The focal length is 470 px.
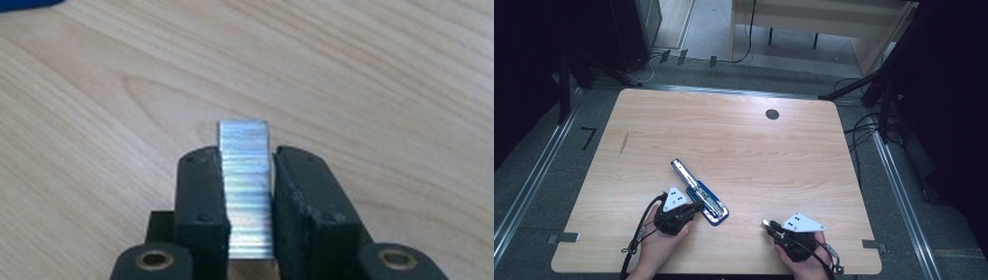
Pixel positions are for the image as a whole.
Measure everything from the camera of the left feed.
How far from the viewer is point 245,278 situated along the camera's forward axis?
11.5 cm

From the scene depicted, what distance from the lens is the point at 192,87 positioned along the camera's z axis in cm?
14.8

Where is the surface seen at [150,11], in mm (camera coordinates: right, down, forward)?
(-35, -45, 167)

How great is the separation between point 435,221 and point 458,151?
23 mm

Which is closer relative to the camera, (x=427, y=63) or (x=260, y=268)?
(x=260, y=268)

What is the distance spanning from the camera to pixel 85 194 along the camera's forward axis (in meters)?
0.127

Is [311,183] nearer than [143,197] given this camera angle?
Yes

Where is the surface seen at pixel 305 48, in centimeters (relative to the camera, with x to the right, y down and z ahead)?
(1.9, -3.0, 15.7)

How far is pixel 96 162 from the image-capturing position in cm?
13.3

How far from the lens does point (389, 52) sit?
156 millimetres

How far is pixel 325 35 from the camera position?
0.160 m

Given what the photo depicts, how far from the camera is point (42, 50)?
0.156 metres

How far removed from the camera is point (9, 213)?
12.4 centimetres

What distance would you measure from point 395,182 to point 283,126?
3.5 cm

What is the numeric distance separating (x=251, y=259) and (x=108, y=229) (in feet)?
0.162

